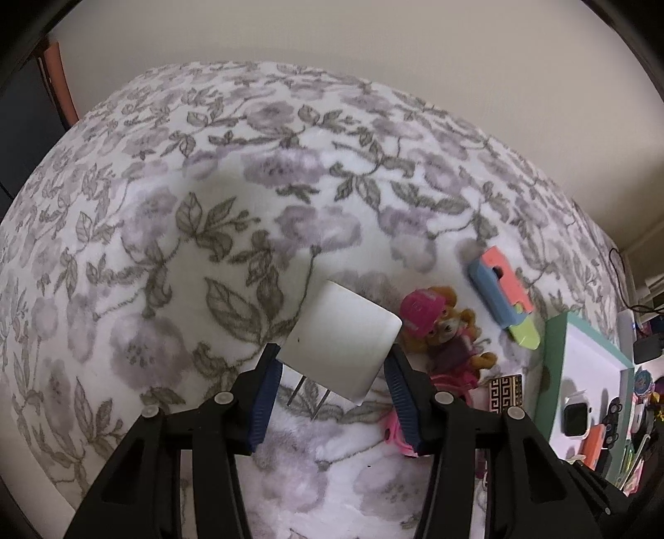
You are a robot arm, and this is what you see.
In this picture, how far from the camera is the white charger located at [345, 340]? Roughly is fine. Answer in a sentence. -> From where the picture was taken, the white charger located at [345, 340] is about 10 cm away.
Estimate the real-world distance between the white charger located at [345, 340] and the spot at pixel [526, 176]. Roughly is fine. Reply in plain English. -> Straight-line distance, the white charger located at [345, 340] to the spot at pixel [526, 176]: 41 cm.
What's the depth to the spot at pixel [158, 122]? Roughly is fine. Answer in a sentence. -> The range from the camera to the spot at pixel [158, 122] is 24 cm.
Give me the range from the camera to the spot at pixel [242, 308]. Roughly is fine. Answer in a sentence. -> Seen from the camera, the spot at pixel [242, 308] lies at a depth of 17 cm.
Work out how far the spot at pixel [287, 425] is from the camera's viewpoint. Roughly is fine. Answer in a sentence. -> In camera coordinates, the spot at pixel [287, 425] has a depth of 14 cm.
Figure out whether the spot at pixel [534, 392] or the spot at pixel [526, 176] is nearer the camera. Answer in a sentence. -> Of the spot at pixel [526, 176] and the spot at pixel [534, 392], the lower depth value goes to the spot at pixel [534, 392].
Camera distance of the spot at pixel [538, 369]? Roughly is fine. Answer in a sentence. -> The range from the camera to the spot at pixel [538, 369] is 18 cm.
